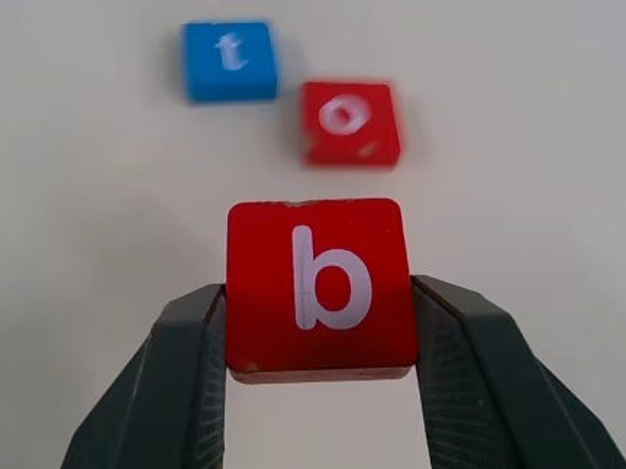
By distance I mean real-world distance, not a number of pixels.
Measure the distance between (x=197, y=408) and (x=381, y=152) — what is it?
0.126 m

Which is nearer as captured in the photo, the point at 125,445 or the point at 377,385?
the point at 125,445

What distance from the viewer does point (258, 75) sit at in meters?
0.185

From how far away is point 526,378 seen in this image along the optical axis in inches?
2.65

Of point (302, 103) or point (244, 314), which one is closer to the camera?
point (244, 314)

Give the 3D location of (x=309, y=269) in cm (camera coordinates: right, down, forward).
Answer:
(-0.1, 0.6, 10.1)

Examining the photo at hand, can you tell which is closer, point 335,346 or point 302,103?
point 335,346

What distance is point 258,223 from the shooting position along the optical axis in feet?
0.349

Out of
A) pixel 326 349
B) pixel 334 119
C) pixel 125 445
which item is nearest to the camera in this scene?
pixel 125 445

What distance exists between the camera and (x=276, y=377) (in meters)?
0.098

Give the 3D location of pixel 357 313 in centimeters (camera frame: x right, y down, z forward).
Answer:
(0.7, 1.3, 9.7)

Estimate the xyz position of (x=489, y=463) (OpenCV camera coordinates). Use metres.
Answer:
(0.020, 0.026, 0.065)

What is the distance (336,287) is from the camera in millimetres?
99

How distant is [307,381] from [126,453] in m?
0.045

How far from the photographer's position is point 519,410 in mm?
64

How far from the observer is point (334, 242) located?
0.339 feet

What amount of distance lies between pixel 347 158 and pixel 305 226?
2.94 inches

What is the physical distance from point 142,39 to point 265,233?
0.132 m

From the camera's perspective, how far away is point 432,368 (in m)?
0.089

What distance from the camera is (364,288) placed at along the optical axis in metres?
0.099

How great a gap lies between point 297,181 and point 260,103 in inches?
1.34

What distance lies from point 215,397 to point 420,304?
3.8 centimetres

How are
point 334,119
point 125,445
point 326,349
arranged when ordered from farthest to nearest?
point 334,119
point 326,349
point 125,445
